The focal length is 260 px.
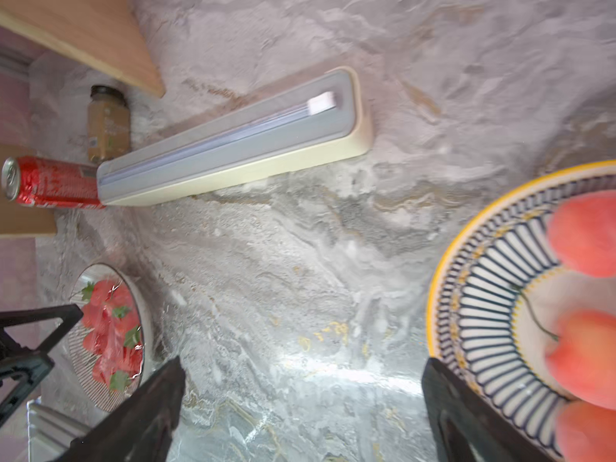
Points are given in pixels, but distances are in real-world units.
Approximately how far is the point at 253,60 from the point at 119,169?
21.1cm

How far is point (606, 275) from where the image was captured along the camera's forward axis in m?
0.16

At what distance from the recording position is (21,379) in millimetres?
178

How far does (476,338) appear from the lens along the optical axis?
0.21 meters

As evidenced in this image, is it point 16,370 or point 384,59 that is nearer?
point 16,370

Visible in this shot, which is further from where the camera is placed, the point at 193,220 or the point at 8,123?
the point at 8,123

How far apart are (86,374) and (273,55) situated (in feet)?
1.68

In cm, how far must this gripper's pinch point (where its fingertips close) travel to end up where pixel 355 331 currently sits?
17.6

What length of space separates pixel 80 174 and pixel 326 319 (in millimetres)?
413

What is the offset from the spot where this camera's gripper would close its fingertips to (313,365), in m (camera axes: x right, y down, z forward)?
(0.009, 0.084, 0.182)

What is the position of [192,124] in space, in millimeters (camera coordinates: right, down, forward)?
(-160, -137, 351)

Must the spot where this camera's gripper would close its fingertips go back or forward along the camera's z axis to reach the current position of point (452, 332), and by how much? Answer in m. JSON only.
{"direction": "forward", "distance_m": 0.114}

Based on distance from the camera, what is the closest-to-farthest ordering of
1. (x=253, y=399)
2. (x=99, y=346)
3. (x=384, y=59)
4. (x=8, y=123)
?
1. (x=384, y=59)
2. (x=253, y=399)
3. (x=99, y=346)
4. (x=8, y=123)

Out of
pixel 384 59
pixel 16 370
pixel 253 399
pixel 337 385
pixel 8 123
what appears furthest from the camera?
pixel 8 123

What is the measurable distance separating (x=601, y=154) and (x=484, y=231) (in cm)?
9.1

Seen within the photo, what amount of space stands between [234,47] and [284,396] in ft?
1.29

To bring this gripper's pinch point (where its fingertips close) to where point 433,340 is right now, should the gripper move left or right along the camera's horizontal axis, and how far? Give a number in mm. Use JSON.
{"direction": "right", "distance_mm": 97}

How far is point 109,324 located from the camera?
1.178 feet

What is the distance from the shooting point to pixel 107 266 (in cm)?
37.0

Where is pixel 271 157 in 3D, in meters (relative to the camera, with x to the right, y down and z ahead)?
(-0.033, -0.061, 0.230)

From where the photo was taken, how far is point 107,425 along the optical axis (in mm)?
65

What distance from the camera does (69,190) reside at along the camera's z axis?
366 millimetres

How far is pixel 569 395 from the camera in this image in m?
0.19

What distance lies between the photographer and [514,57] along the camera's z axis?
0.20 meters

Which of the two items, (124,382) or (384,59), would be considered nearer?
(384,59)

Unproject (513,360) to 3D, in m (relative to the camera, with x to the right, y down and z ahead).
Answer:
(0.158, 0.093, 0.206)

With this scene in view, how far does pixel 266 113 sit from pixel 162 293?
0.30m
